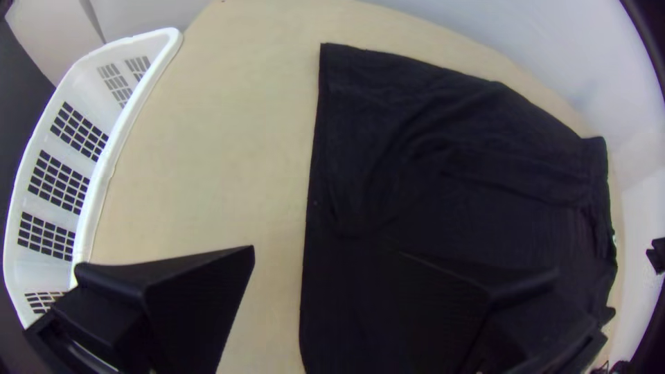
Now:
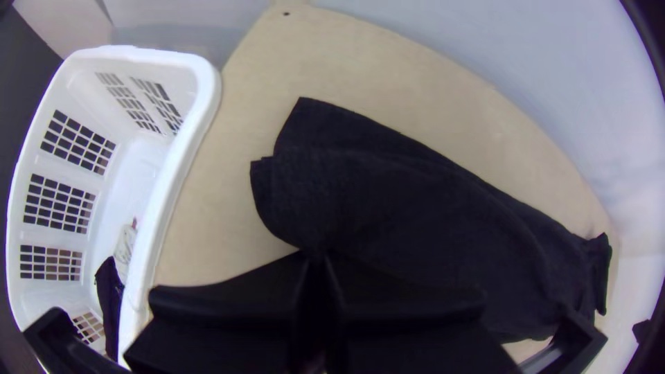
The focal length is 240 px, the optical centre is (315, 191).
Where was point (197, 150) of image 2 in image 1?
[167, 66]
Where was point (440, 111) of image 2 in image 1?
[325, 20]
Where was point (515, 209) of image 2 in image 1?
[412, 62]
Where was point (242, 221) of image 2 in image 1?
[188, 88]
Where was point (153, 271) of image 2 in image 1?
[126, 135]
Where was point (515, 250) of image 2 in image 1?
[426, 89]
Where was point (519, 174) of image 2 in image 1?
[412, 45]
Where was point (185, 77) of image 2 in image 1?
[162, 40]
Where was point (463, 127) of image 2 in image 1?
[346, 24]
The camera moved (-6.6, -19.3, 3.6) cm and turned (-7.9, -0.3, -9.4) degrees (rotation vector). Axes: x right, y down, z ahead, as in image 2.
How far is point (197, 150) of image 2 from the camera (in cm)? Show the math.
In image 1: (167, 66)
Lens distortion: too large to triangulate
Depth by eye ≈ 17.8 cm
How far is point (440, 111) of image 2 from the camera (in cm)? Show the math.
In image 1: (325, 20)
Lens distortion: too large to triangulate
Depth by eye ≈ 20.2 cm
